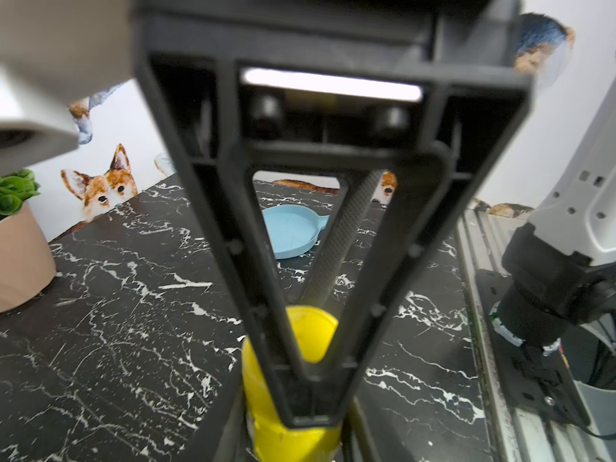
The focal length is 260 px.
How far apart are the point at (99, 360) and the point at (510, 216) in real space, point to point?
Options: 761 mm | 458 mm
761 mm
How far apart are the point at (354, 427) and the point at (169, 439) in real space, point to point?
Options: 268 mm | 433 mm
268 mm
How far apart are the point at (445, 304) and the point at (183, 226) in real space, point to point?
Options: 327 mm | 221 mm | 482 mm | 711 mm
482 mm
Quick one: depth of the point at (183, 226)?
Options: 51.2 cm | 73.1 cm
51.2 cm
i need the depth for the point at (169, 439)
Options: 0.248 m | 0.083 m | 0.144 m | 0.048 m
0.248 m
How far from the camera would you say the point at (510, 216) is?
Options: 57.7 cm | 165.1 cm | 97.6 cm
57.7 cm
